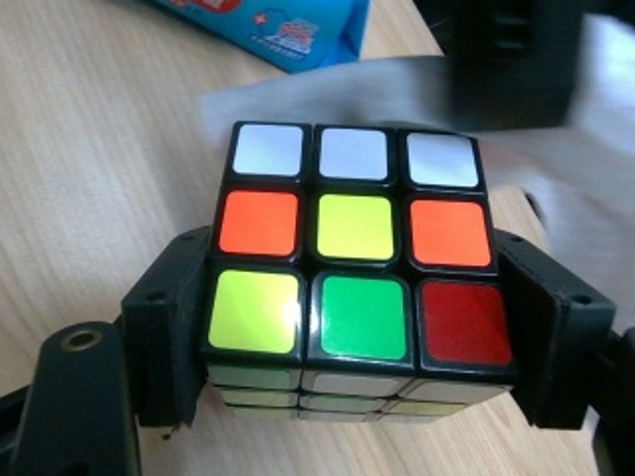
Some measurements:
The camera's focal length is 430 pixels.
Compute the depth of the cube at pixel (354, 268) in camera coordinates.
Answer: Approx. 73 mm.
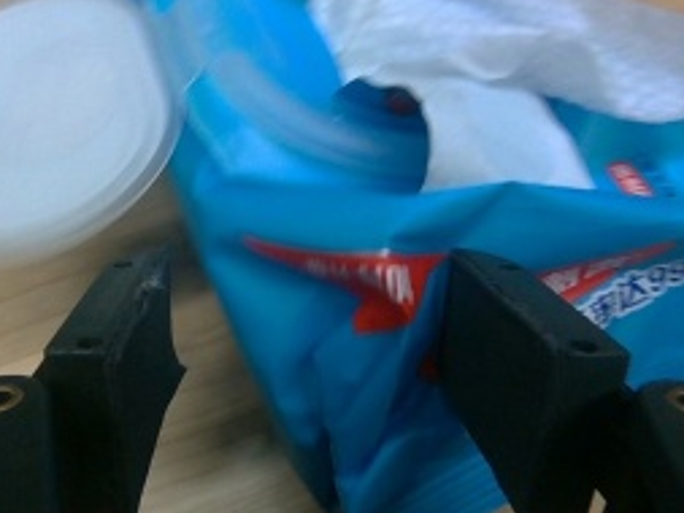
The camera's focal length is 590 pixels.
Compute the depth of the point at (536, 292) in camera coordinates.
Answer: Approx. 90 mm.
